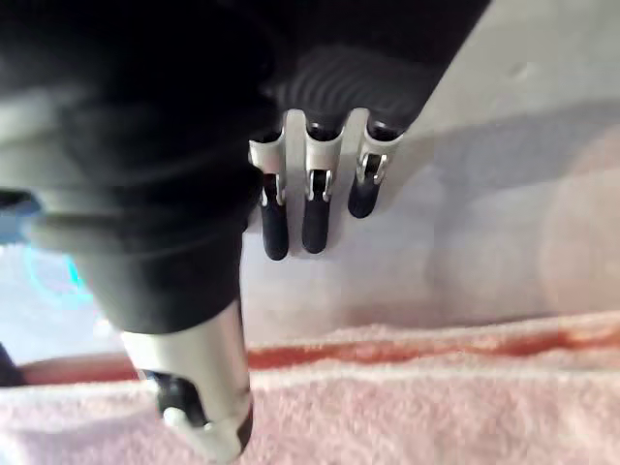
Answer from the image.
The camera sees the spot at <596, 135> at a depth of 159 millimeters.
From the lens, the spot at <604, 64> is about 148 millimeters away.
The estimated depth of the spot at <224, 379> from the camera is 85 millimeters.
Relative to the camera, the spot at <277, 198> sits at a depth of 160 millimeters.
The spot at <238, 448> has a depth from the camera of 96 millimeters.
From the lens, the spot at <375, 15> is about 60 millimeters away.
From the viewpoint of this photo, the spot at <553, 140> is 161 millimeters away.
